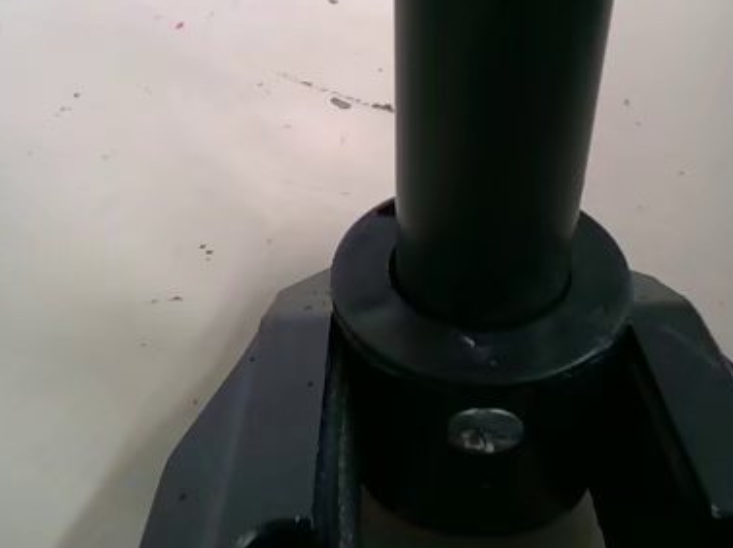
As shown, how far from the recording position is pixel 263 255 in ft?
0.387

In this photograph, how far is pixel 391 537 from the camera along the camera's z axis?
9.0cm

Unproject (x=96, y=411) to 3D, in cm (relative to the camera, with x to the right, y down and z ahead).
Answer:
(-3.5, 1.8, 10.2)

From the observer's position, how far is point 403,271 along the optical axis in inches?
2.88

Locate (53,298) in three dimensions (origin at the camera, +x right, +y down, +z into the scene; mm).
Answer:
(-46, 3, 114)

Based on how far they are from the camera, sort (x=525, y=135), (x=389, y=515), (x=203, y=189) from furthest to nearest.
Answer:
(x=203, y=189) > (x=389, y=515) > (x=525, y=135)

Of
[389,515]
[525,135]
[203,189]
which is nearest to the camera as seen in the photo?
[525,135]

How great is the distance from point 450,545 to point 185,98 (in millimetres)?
95

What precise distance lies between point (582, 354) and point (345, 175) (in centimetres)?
7.1

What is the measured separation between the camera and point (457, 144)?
0.200 ft

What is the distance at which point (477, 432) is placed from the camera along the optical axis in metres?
0.069

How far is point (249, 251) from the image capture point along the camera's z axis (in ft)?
0.389

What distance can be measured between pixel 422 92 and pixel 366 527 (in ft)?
0.170

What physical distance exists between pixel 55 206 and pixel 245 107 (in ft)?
0.125

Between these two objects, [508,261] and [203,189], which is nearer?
[508,261]

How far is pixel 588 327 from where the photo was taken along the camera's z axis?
0.068 metres

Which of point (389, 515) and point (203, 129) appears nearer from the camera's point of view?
point (389, 515)

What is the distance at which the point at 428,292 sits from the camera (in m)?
0.071

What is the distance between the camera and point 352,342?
0.071m

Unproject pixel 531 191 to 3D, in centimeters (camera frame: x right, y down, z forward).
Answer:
(1.4, -0.7, 6.3)

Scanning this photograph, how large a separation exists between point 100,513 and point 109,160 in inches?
2.48

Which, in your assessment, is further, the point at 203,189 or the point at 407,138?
the point at 203,189
